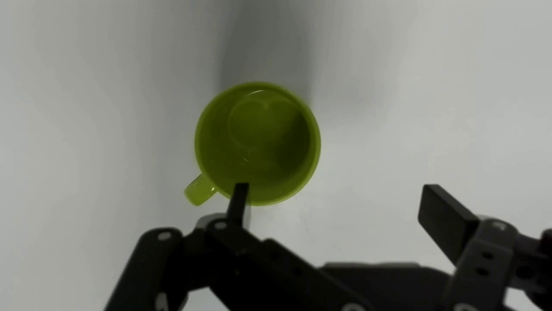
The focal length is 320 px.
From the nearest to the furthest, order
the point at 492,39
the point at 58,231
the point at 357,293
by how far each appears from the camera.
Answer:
1. the point at 357,293
2. the point at 492,39
3. the point at 58,231

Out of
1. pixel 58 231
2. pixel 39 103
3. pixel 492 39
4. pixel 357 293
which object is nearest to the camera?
pixel 357 293

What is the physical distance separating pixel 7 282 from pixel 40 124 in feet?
0.608

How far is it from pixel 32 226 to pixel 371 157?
13.67 inches

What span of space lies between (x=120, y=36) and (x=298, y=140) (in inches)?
7.03

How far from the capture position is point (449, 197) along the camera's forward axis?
5.51 inches

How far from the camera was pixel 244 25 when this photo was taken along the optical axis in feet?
0.883

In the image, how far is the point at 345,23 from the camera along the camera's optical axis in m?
0.267

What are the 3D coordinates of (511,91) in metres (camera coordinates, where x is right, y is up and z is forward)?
(0.204, 0.057, 0.277)

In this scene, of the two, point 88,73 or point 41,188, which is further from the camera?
point 41,188

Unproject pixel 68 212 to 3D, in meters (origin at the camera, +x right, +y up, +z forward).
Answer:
(-0.211, -0.056, 0.318)

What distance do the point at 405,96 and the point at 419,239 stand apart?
0.468ft

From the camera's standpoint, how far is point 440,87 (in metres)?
0.278

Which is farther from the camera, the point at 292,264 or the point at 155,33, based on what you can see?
the point at 155,33

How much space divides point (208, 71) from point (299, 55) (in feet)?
0.267

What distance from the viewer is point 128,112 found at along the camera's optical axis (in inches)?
11.45

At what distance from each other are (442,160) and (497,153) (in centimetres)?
5.0

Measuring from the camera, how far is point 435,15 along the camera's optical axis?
0.863 feet

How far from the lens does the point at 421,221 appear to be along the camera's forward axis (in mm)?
159

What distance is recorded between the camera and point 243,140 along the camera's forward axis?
280 mm

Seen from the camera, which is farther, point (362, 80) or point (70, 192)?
point (70, 192)

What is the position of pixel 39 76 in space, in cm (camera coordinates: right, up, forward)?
(-21.4, 7.2, 28.5)

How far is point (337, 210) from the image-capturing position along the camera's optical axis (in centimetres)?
31.0
